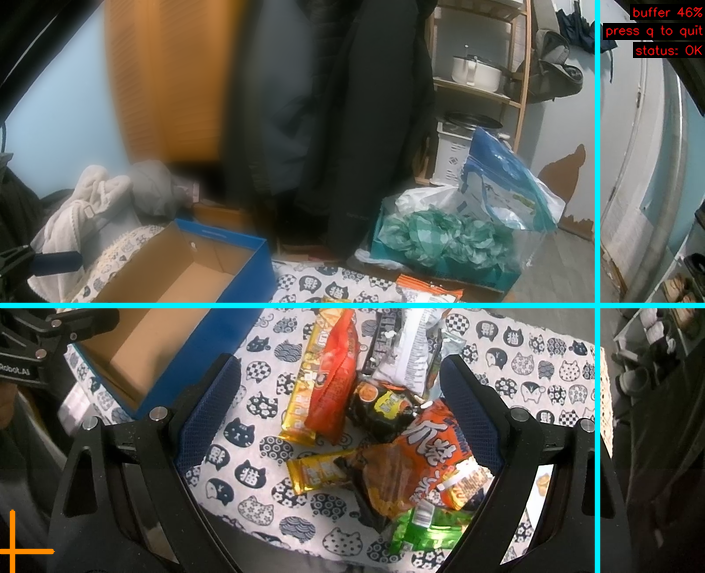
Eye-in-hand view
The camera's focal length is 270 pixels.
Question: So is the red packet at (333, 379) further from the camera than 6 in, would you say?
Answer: Yes.

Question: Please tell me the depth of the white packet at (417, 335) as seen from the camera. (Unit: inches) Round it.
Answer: 11

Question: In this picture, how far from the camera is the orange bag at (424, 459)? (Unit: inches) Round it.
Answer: 8

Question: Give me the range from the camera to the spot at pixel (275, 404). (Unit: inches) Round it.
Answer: 12

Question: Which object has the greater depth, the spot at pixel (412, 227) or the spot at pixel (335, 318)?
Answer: spot at pixel (412, 227)

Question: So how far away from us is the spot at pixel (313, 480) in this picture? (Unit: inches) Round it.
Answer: 9

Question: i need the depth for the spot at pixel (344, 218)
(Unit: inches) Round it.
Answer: 21

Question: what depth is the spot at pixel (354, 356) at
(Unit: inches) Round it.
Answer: 12

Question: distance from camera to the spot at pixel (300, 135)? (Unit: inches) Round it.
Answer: 24

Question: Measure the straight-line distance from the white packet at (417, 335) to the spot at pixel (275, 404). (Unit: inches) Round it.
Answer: 8

